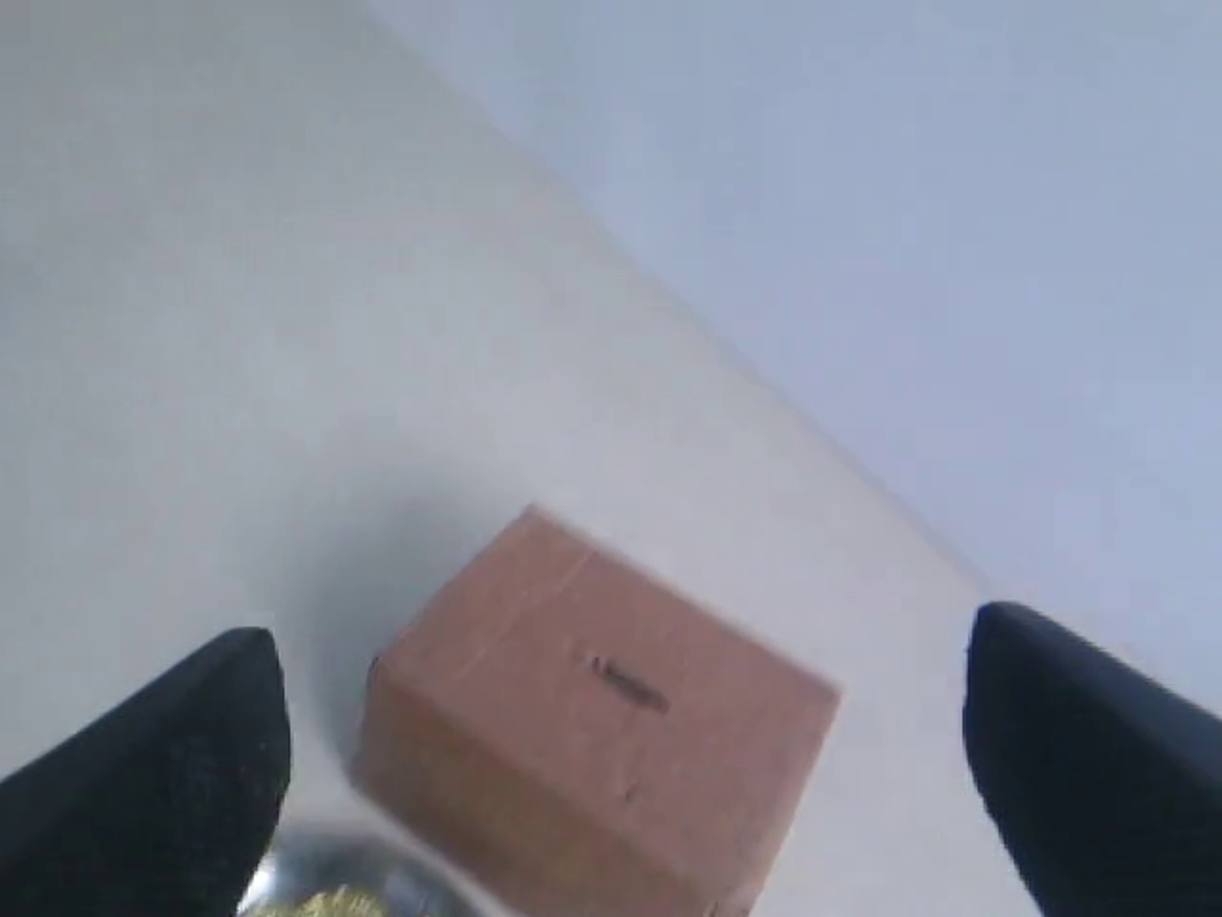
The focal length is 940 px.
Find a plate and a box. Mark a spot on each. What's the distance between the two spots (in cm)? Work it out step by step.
Plate: pixel (316, 872), depth ≈ 46.0 cm
Box: pixel (573, 767), depth ≈ 42.0 cm
Difference across the image ≈ 14.2 cm
Depth difference = 46.0 - 42.0 = 4.0 cm
Distance = sqrt(difference across the image^2 + depth difference^2) = sqrt(14.2^2 + 4.0^2) = 14.8 cm
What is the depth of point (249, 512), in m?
0.625
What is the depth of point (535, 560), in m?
0.504
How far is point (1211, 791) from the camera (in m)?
0.075
